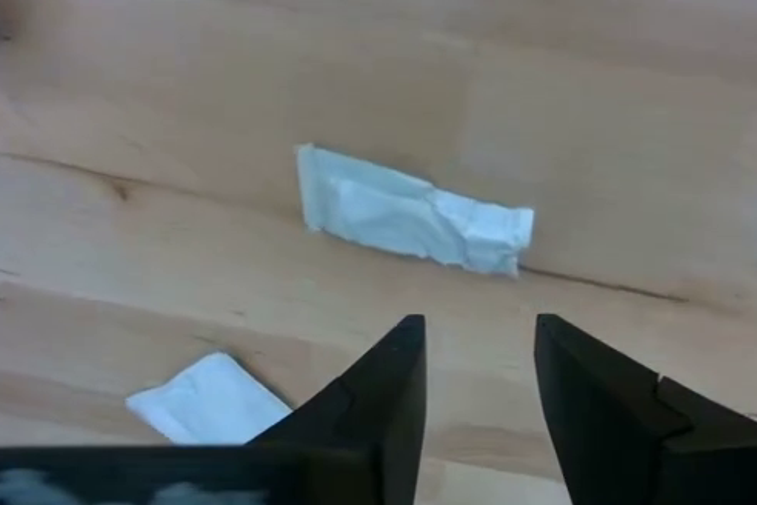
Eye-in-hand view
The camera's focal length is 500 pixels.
(1) Picture this frame reflected across its horizontal center line. On which side of the white packet seen at x=206, y=397, right or left, does the long pale crumpled packet seen at x=414, y=220 land?
Solution: right
(2) Which way do you tap the white packet seen at x=206, y=397, right or left in this view, to open the gap between it and the long pale crumpled packet seen at x=414, y=220?
Solution: left
(3) Sweeping upward from the bottom border of the picture, would the white packet seen at x=206, y=397 be reached after the long pale crumpled packet seen at x=414, y=220?
Solution: no
(4) Suppose the long pale crumpled packet seen at x=414, y=220 and the white packet seen at x=206, y=397 were aligned directly in front of the lens, one behind the other. Which would hide the other, the long pale crumpled packet seen at x=414, y=220 or the white packet seen at x=206, y=397?
Solution: the long pale crumpled packet
